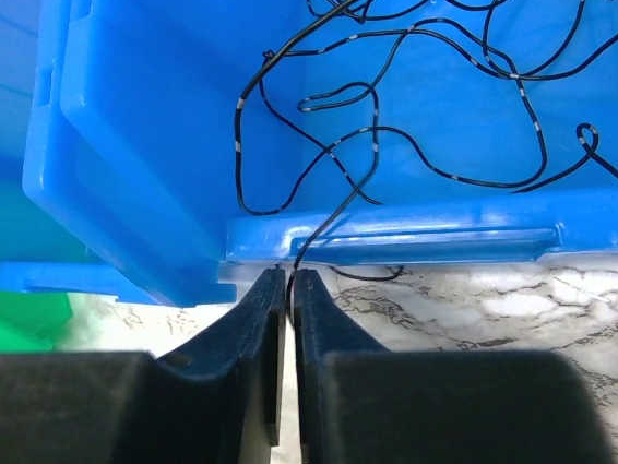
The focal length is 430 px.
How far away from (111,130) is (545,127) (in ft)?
0.48

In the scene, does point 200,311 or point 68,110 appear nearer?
point 68,110

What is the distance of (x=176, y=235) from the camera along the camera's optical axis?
0.14 m

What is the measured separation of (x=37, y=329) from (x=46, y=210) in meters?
0.16

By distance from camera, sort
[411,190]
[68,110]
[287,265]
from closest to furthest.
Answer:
[68,110]
[287,265]
[411,190]

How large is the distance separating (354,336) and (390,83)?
0.437ft

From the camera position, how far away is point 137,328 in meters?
0.25

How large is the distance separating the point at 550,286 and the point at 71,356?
0.16 metres

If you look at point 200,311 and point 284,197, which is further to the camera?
point 200,311

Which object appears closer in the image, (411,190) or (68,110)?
(68,110)

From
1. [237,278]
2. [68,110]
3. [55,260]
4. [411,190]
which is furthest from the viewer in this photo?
[55,260]

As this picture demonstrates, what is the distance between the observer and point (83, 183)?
12.5 centimetres

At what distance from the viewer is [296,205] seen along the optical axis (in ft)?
0.66

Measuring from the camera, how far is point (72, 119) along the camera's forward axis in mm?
112

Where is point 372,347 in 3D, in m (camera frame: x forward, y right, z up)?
(0.082, 0.012, -0.022)

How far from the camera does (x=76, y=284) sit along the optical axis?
0.652ft

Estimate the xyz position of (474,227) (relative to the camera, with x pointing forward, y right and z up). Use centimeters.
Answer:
(11.3, 4.4, 0.1)

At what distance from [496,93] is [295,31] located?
0.10 metres

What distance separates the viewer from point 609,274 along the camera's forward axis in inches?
5.79

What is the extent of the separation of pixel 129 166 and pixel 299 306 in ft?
0.21

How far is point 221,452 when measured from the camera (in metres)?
0.06

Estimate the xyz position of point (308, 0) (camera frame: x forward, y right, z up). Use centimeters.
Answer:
(20.8, 0.0, 11.4)

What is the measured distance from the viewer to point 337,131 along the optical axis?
19.5 cm
